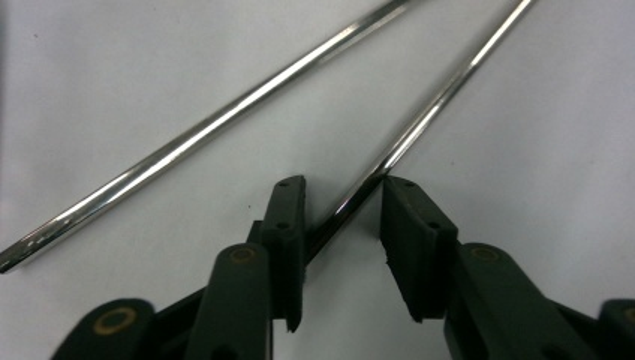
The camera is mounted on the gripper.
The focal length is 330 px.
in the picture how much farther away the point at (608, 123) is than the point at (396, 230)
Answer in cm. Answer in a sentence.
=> My estimate is 2.0 cm.
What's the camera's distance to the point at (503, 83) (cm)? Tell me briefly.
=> Roughly 10.2 cm from the viewpoint.
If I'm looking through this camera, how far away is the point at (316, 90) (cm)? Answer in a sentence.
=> I'd estimate 10.2 cm.
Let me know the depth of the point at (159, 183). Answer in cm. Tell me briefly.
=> Looks like 10.8 cm.
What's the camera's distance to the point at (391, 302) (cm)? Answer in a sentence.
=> The camera is 11.6 cm from the point at (391, 302).
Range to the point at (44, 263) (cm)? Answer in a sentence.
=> The point at (44, 263) sits about 11.3 cm away.
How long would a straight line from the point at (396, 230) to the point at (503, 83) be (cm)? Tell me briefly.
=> 6.1 cm or so.
